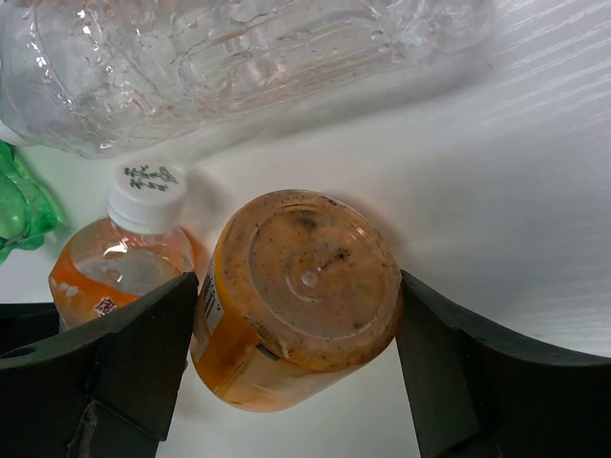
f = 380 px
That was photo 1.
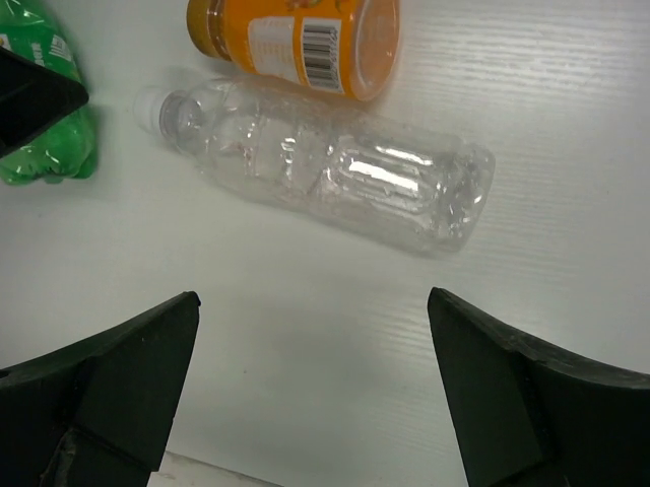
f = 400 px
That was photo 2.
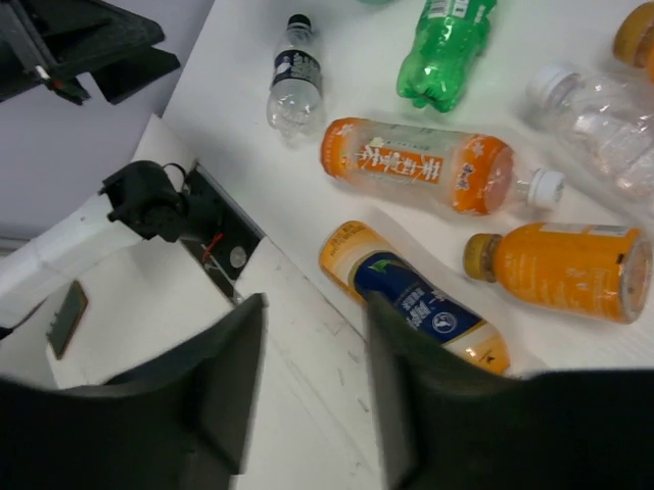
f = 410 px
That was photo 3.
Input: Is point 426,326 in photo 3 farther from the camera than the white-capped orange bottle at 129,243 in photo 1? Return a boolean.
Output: True
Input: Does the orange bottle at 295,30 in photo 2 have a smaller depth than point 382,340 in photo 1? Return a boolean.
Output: False
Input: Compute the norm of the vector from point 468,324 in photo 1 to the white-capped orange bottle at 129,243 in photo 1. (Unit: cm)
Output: 15.4 cm.
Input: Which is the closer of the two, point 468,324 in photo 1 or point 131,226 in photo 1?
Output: Point 468,324 in photo 1.
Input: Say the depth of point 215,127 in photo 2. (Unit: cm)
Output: 28.2 cm.
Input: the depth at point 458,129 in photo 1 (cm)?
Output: 13.0 cm.
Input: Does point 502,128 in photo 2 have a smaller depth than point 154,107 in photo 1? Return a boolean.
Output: False
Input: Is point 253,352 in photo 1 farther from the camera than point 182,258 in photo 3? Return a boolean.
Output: False
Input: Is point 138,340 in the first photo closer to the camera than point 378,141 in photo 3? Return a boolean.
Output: True
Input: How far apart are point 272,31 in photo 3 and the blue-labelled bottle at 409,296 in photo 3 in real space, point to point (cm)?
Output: 43.6 cm.
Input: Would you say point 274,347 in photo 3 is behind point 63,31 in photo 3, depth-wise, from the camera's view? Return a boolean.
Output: True
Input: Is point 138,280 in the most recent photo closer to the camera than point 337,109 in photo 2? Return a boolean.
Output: False
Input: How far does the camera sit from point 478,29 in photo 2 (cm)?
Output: 23.3 cm.
